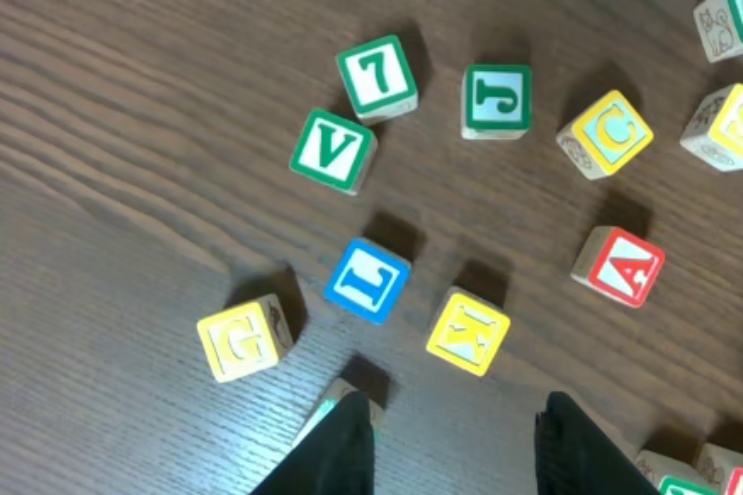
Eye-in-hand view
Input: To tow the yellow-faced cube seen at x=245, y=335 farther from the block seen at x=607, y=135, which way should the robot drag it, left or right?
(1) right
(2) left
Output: 2
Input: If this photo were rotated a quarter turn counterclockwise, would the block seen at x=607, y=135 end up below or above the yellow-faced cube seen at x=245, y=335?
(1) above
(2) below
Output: 1
